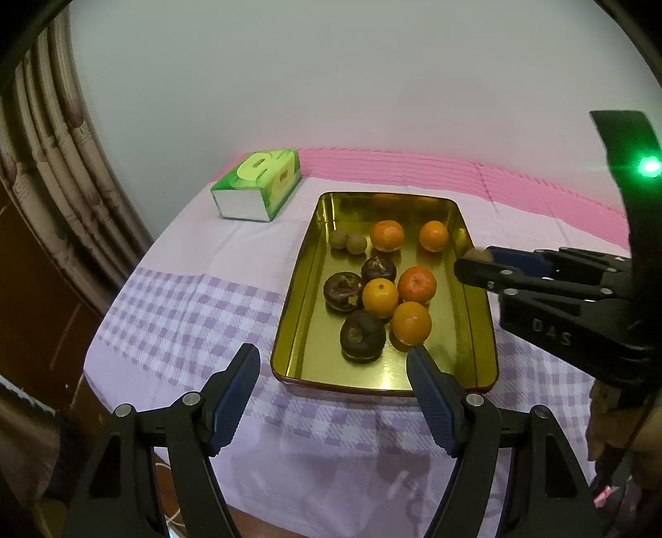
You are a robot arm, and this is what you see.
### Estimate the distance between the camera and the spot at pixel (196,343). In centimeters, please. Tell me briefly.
That's 24 centimeters.

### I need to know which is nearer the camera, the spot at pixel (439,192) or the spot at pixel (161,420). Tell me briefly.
The nearer one is the spot at pixel (161,420).

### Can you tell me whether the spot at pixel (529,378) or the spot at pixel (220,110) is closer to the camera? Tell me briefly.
The spot at pixel (529,378) is closest.

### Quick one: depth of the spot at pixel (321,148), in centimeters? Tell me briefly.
About 53 centimeters.

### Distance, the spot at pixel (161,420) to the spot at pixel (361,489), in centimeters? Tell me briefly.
Roughly 17 centimeters in a straight line.

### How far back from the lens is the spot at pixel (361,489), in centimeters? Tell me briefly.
It's roughly 15 centimeters from the lens.

